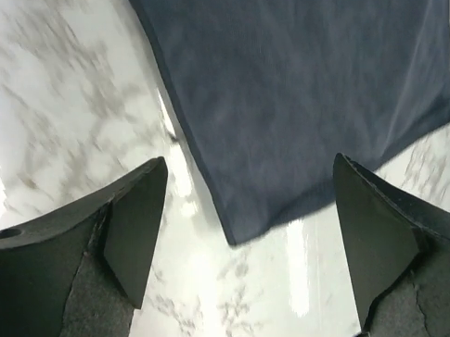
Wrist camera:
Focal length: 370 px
the navy towel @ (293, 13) side relative to gripper (left/right):
Right.
gripper approach offset of the navy towel:
0.146 meters.
